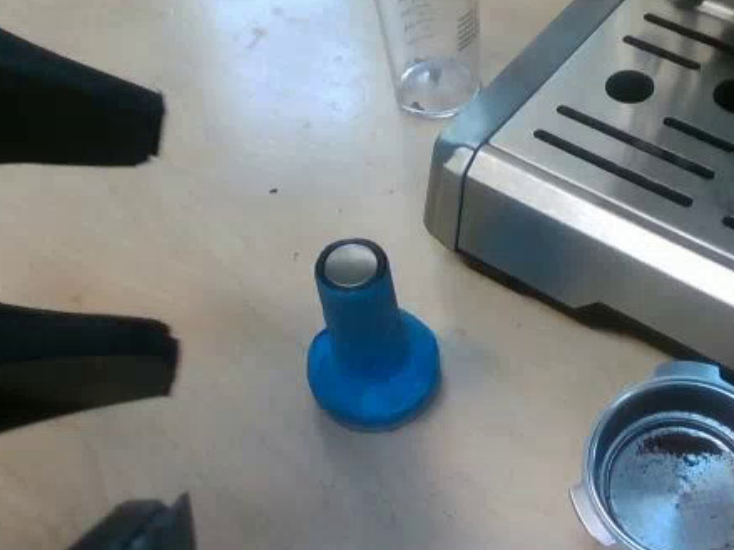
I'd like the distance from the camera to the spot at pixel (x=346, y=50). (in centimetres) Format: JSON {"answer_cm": 51.8}
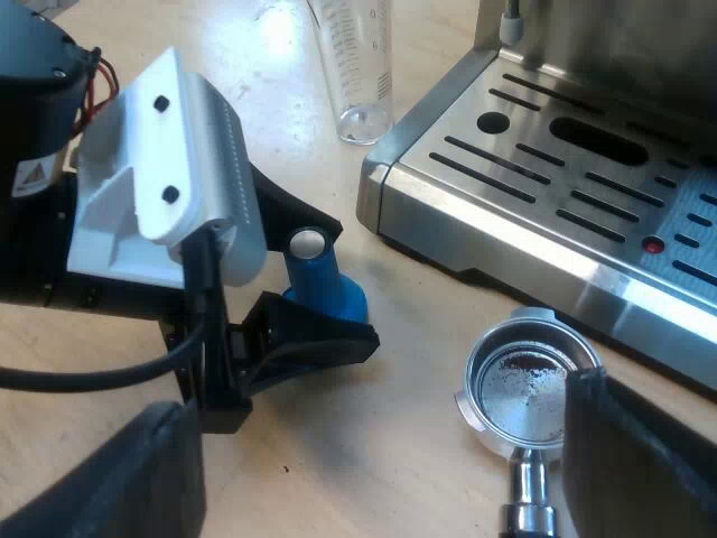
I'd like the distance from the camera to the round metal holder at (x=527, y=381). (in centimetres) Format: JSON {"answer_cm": 31.3}
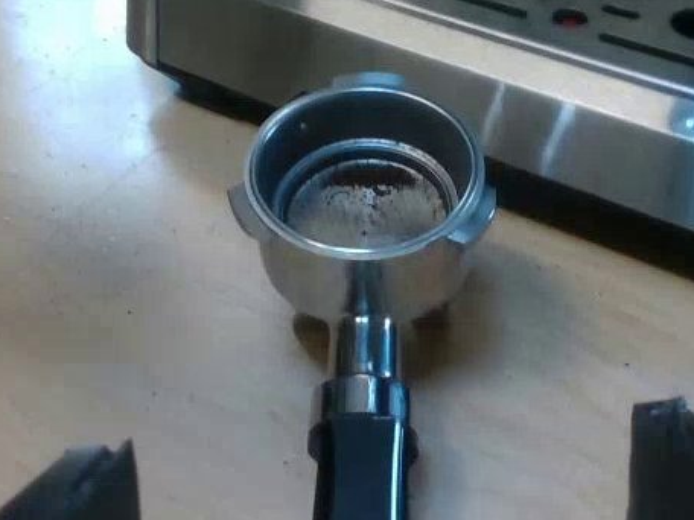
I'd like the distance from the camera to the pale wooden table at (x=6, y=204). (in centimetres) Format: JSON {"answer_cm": 32.5}
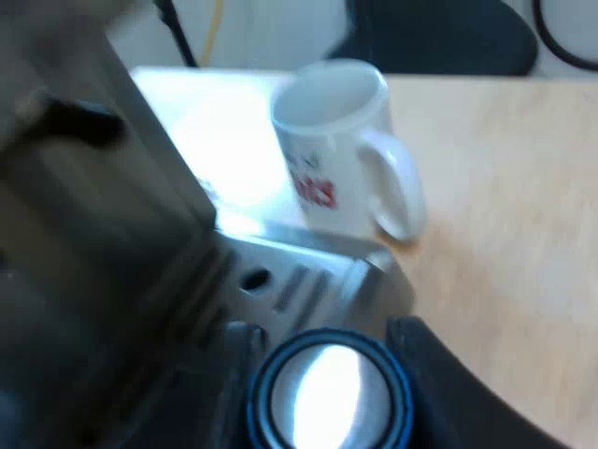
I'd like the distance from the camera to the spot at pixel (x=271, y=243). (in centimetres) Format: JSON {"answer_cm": 34.2}
